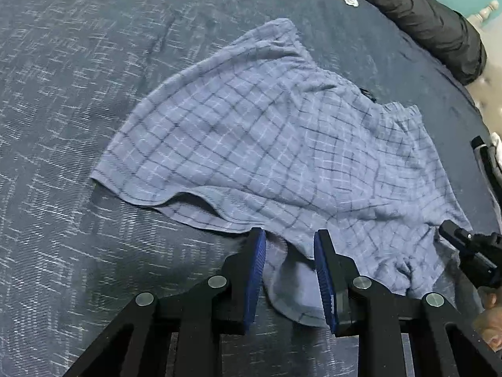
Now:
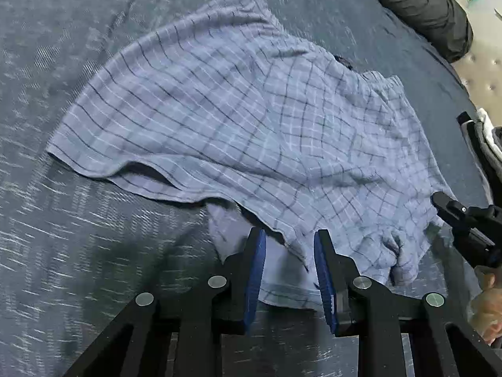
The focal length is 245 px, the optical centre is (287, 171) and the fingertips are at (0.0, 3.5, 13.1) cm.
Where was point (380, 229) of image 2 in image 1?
[393, 257]
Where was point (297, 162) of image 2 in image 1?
[330, 196]
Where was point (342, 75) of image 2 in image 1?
[368, 109]
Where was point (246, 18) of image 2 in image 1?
[280, 52]
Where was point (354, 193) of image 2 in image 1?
[373, 225]
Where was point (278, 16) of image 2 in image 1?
[307, 47]
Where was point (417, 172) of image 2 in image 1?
[433, 200]
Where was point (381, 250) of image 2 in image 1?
[396, 275]
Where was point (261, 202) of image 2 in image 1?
[298, 232]
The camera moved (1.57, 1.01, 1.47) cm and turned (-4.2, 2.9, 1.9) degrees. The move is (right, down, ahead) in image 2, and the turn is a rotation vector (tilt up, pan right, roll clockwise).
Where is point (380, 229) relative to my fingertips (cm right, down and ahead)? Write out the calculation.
Match in image 1: (393, 257)
Lens distortion: too large to triangulate
Depth ≈ 18.9 cm
Right of the camera ≈ 7.7 cm
Down from the camera ≈ 4.9 cm
Offset = (right, down, depth) − fingertips = (7.7, 4.9, 18.9) − (0.0, 3.5, 13.1) = (7.7, 1.4, 5.8) cm
Would the fingertips close on that exact spot? no
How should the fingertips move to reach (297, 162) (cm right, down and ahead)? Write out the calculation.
Match in image 1: (330, 196)
Lens distortion: small
With the camera's turn undone = (330, 196) rotated by (4.2, -2.9, -1.9) degrees = (318, 177)
Shift in x = 318 − 297 = 21 px
Pixels from centre = 318 − 287 = 31 px
Depth = (focal length × move right − pixels from centre × move ahead) ÷ shift = (245 × 1.57 − 31 × 1.47) ÷ 21 = (384.65 − 45.57) ÷ 21 = 339.08 ÷ 21 = 16.1 cm
Right of the camera = (x − centre x) × depth ÷ focal length = (297 − 287) × 16.1 ÷ 245 = 0.7 cm
Down from the camera = (y − centre y) × depth ÷ focal length = (162 − 171) × 16.1 ÷ 245 = -0.6 cm
Offset = (right, down, depth) − fingertips = (0.7, -0.6, 16.1) − (0.0, 3.5, 13.1) = (0.7, -4.1, 3.0) cm
Would the fingertips close on that exact spot? no
